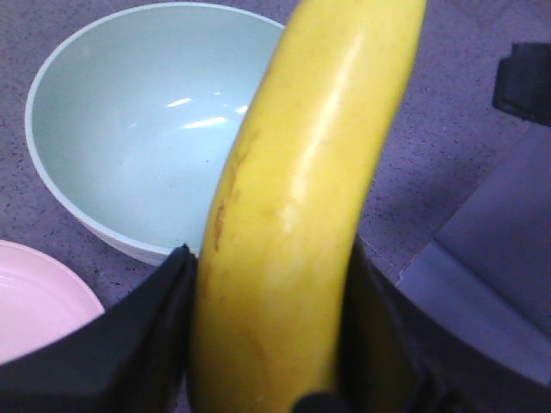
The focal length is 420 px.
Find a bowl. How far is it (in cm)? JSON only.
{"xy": [139, 102], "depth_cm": 32.5}
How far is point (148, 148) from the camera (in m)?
0.327
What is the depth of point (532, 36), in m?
0.545
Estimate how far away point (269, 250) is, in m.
0.095
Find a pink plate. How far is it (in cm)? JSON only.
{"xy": [46, 301], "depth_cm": 25.7}
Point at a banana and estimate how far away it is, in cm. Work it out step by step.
Pixel: (303, 159)
Opposite edges: (218, 184), (359, 218)
Size in the image = √((359 - 218)² + (218 - 184)²) = 145 px
Real size ≈ 3.6 cm
Distance from the camera = focal length × real size / size in the image = 420 × 3.6 / 145 = 10.4 cm
